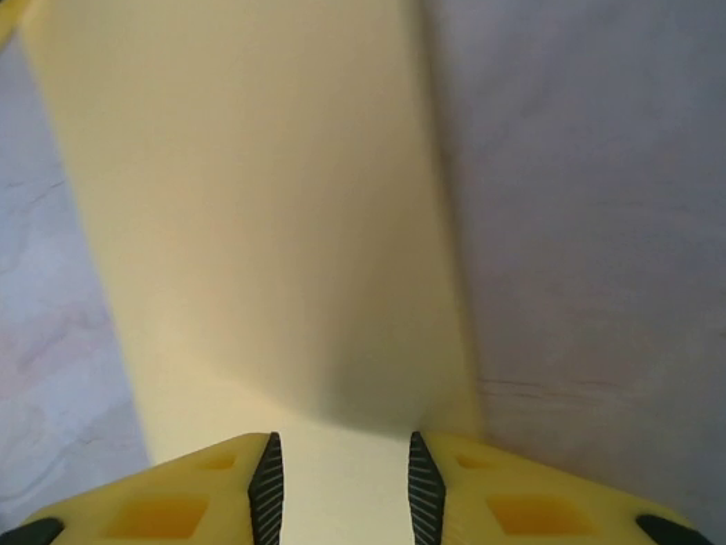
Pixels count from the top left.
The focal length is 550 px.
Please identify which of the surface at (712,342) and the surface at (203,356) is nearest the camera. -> The surface at (712,342) is closest.
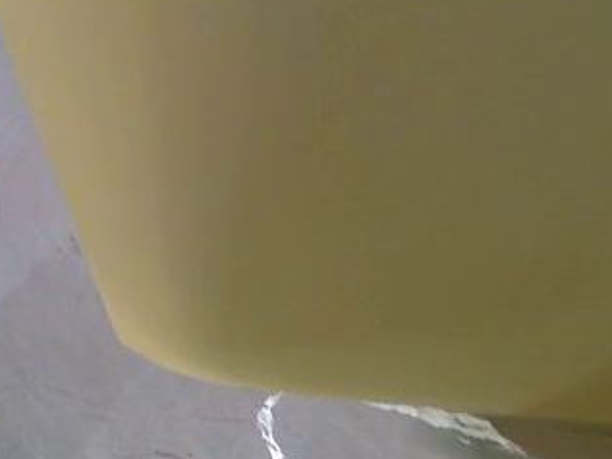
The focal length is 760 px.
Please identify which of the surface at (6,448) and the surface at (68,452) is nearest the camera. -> The surface at (68,452) is closest.
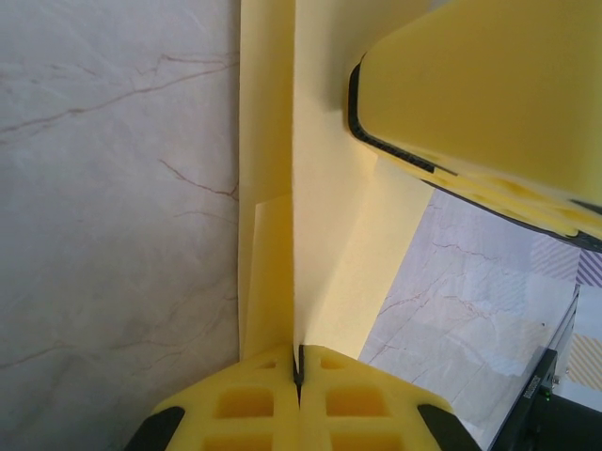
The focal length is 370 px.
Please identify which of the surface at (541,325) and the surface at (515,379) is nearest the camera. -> The surface at (515,379) is closest.
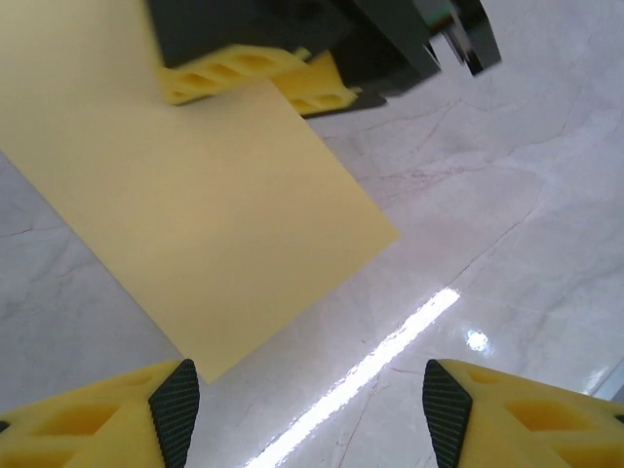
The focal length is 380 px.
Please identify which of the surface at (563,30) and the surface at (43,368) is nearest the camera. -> The surface at (43,368) is closest.
